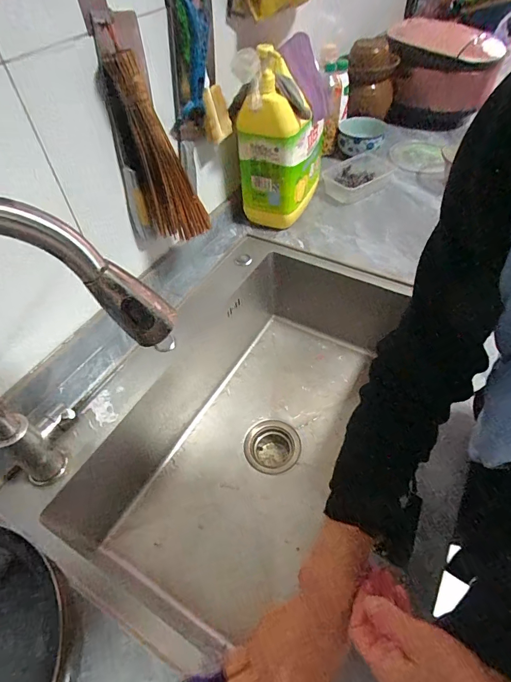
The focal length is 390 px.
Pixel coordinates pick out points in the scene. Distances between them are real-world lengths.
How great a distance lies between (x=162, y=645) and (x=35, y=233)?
426 mm

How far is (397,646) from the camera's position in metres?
0.299

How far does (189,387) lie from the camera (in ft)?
2.450

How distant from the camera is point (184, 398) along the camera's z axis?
73.8cm

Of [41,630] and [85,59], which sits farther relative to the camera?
[85,59]

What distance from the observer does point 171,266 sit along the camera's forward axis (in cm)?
76.1

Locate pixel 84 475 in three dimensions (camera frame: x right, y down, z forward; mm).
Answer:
(-248, 195, 562)

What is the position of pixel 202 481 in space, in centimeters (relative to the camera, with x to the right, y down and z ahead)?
(-9.8, 25.9, 71.0)

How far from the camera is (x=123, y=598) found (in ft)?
1.468

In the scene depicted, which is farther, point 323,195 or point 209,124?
point 323,195

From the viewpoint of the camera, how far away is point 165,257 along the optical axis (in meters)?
0.748

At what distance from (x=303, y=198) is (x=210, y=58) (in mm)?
309

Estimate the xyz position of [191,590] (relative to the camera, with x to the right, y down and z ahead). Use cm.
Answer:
(-9.8, 38.4, 59.7)

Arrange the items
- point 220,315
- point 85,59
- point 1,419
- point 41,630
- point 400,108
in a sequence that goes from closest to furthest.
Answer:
1. point 41,630
2. point 1,419
3. point 85,59
4. point 220,315
5. point 400,108

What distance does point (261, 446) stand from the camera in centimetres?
80.2

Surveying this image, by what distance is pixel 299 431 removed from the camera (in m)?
0.770

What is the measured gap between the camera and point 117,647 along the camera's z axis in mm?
401

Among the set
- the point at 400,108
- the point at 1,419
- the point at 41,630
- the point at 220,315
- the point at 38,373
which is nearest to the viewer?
the point at 41,630

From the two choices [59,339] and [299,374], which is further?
[299,374]

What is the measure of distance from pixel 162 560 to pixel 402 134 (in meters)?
1.164

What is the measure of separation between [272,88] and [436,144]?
604mm

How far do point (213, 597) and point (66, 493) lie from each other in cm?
27.1

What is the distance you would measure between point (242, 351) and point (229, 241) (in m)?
0.248
